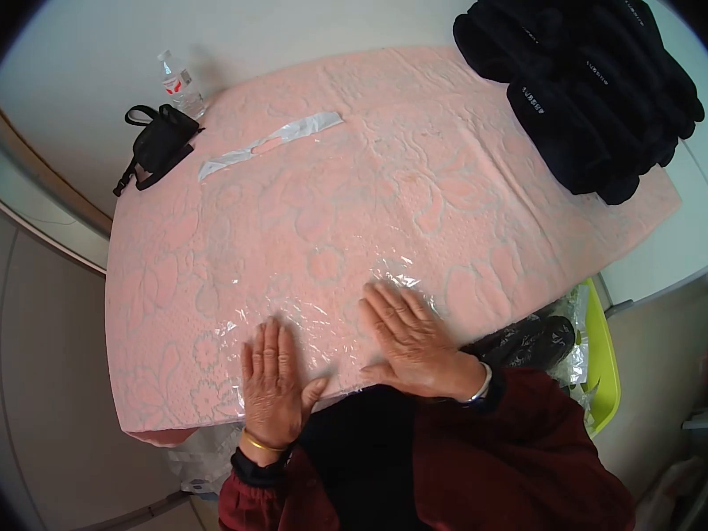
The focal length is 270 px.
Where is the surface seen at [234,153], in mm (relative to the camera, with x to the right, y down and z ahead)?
(-238, -224, 471)

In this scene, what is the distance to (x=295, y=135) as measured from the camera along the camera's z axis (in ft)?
1.546

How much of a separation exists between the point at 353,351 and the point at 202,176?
0.428m

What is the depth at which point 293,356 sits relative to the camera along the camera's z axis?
326 millimetres

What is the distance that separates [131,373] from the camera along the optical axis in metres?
0.324

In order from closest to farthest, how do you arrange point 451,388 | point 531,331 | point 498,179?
point 451,388
point 498,179
point 531,331

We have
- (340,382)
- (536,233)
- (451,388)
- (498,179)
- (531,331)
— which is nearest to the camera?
(451,388)

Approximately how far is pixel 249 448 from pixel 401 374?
8.17 inches

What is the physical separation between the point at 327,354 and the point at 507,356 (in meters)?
0.397

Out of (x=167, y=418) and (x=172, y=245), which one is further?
(x=172, y=245)

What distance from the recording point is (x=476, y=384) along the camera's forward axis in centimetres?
27.1

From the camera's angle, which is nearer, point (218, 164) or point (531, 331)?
point (218, 164)

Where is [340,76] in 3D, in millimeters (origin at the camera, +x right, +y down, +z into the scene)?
(-36, -471, 556)

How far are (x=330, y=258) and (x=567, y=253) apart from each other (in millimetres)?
400

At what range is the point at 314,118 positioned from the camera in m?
0.476

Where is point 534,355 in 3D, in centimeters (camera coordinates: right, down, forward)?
(41.3, 20.3, 49.8)

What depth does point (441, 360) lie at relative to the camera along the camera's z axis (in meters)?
0.290

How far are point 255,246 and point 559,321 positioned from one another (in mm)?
685

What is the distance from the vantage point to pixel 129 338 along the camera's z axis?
34.6cm

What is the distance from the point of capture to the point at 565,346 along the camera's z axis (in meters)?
0.497

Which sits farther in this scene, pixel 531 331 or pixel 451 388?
pixel 531 331

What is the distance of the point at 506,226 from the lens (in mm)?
382

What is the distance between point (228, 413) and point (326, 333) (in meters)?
0.184
